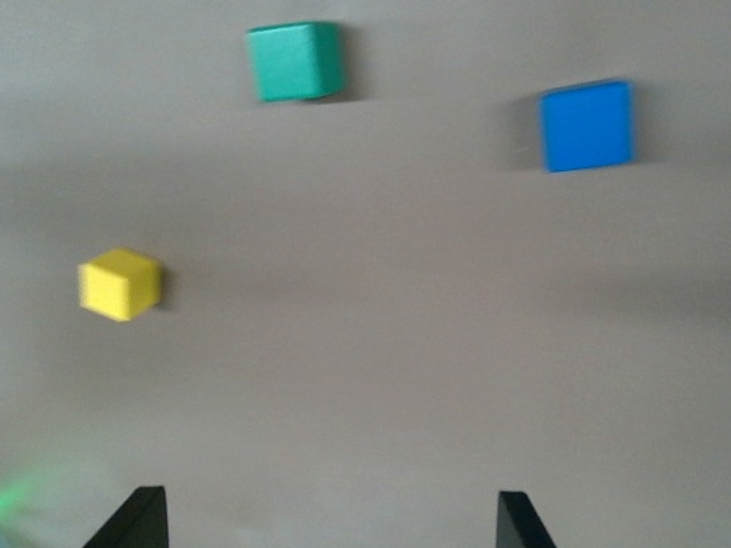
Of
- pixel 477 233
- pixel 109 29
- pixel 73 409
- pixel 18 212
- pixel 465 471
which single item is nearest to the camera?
pixel 477 233

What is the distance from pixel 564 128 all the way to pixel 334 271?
0.231 m

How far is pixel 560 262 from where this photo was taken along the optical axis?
432 millimetres

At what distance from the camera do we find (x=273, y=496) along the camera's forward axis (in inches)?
25.03

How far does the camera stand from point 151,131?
0.512 meters

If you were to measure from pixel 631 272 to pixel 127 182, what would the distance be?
1.484 ft

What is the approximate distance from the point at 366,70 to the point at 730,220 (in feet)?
0.918

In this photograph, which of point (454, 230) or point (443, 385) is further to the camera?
point (443, 385)

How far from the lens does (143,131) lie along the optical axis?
51.5cm

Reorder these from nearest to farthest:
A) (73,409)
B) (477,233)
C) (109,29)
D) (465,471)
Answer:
(477,233), (109,29), (465,471), (73,409)

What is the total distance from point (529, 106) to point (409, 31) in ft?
0.334

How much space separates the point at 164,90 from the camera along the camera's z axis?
492 mm

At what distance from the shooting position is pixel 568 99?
1.132 ft

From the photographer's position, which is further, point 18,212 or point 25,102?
point 18,212

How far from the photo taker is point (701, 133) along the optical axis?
14.57 inches

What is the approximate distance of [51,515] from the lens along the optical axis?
2.659 ft

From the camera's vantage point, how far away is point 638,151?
0.387 m

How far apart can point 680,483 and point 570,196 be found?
268 mm

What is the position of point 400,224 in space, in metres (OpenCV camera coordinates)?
(0.029, -0.040, 0.465)

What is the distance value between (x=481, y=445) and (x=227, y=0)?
1.431 ft

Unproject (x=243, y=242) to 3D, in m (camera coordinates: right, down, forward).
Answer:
(-0.112, -0.029, 0.523)

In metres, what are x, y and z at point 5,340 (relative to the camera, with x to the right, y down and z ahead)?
(-0.445, 0.083, 0.693)

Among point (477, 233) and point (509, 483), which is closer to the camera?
point (477, 233)
